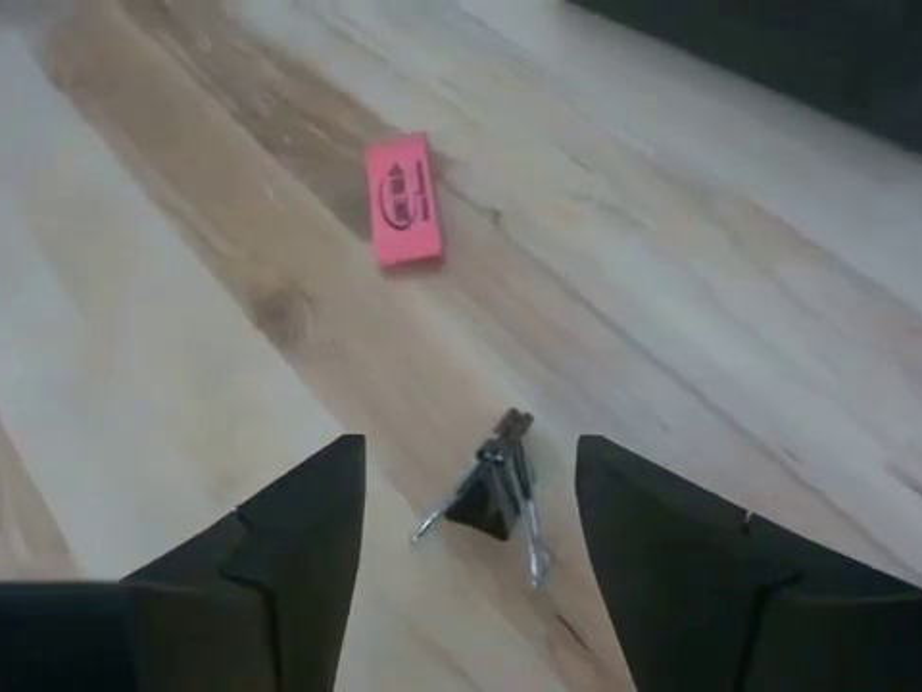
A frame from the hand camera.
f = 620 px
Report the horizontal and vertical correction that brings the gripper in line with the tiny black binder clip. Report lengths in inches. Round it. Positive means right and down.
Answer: [+0, +1]
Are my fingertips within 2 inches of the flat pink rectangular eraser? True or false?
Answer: false
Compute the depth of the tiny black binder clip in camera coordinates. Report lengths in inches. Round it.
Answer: 6
